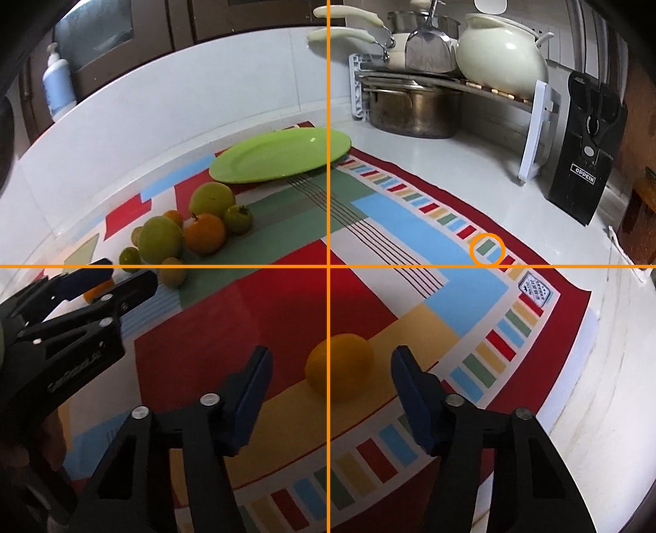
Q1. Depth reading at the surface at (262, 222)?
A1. Close to 24.5 cm.

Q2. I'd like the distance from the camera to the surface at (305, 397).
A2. Close to 13.2 cm.

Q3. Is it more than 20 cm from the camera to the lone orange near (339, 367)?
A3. nope

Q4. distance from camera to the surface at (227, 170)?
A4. It's 32.6 cm away.

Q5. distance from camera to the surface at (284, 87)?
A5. Somewhere near 39.1 cm.

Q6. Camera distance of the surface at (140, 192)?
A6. The camera is 34.6 cm from the surface at (140, 192).

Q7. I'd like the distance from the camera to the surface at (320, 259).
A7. That's 20.3 cm.

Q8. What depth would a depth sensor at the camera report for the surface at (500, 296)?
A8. It's roughly 16.3 cm from the lens.

